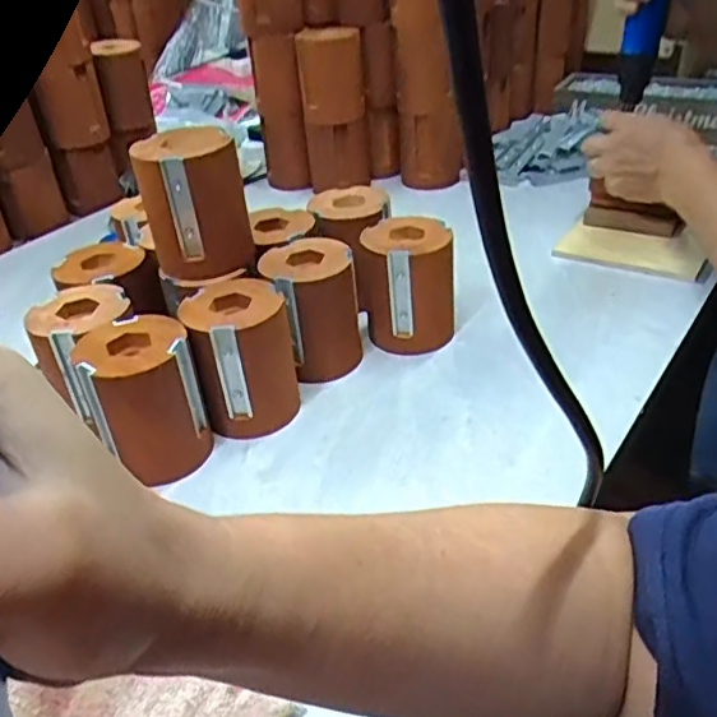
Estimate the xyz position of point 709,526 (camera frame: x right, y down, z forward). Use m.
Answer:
(0.118, 0.056, 0.241)

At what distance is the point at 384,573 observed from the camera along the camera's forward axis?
7.91 inches

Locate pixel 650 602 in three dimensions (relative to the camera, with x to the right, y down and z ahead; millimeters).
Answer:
(95, 80, 235)

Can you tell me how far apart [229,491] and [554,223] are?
508 millimetres

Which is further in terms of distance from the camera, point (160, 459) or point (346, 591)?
point (160, 459)

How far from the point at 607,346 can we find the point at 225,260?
33.7cm

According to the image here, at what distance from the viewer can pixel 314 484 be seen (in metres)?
0.51

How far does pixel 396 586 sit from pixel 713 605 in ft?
0.33

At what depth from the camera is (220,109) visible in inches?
50.52

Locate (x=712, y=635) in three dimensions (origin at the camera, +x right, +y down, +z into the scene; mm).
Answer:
(106, 83, 214)

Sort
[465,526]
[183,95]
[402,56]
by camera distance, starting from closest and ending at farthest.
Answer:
1. [465,526]
2. [402,56]
3. [183,95]

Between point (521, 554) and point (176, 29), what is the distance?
5.588 feet

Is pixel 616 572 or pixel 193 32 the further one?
pixel 193 32

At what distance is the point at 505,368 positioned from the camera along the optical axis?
605 millimetres

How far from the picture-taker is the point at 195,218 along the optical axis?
0.55 m

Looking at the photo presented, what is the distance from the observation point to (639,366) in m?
0.60

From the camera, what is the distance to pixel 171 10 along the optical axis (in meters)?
1.62

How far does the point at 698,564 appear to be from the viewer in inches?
9.07

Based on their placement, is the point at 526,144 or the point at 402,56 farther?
the point at 526,144

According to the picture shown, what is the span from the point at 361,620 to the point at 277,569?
30 millimetres

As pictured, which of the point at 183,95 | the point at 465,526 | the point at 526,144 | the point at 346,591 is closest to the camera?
the point at 346,591

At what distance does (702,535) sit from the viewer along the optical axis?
239 mm

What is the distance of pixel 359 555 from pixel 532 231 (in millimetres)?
644
